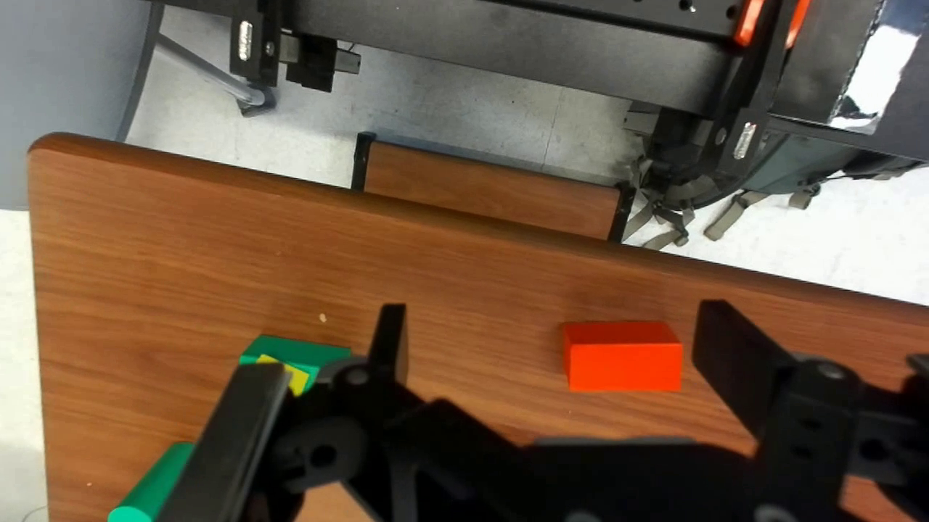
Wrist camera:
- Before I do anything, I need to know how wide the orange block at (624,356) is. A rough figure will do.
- It measures about 4 centimetres.
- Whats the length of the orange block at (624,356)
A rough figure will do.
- I'd say 7 centimetres.
